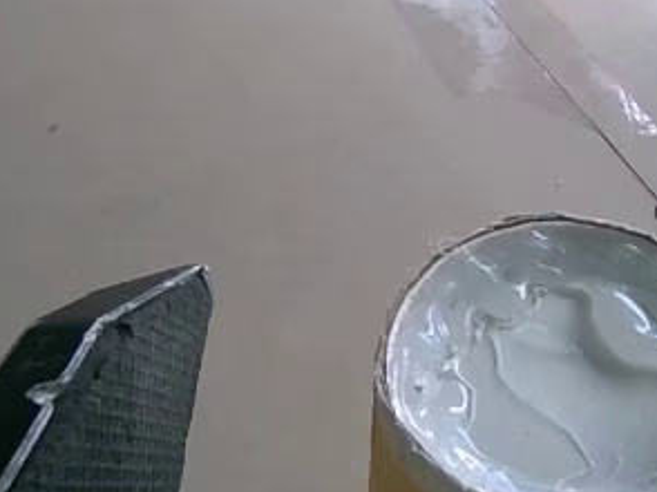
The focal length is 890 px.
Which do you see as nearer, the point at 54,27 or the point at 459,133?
the point at 459,133

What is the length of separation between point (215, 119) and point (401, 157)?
66 mm

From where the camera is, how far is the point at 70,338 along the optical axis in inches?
3.00

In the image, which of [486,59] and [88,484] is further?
[486,59]

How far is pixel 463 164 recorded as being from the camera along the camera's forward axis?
0.28 m

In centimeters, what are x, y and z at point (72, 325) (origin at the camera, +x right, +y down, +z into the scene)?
(-2.1, 0.7, 7.8)

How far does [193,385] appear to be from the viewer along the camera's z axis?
0.10m

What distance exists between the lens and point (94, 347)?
0.250 feet

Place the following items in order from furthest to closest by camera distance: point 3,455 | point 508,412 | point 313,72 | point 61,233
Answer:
point 313,72, point 61,233, point 508,412, point 3,455

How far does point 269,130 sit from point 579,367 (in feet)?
0.66

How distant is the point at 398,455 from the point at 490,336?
0.02 m

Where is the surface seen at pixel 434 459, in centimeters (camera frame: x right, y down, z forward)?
(1.2, 2.4, 10.0)

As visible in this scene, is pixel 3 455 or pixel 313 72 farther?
pixel 313 72

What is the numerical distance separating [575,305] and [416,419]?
27mm

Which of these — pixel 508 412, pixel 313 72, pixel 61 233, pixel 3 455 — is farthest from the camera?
pixel 313 72

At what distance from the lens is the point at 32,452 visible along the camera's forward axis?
2.62 inches

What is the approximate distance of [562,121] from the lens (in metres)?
0.29

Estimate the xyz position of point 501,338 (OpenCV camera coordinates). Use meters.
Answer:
(0.022, 0.012, 0.112)

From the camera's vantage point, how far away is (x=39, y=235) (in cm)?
26.1

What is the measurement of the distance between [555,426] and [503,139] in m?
0.19

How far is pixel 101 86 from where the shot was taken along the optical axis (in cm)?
32.0

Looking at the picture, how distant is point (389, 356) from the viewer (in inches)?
4.41
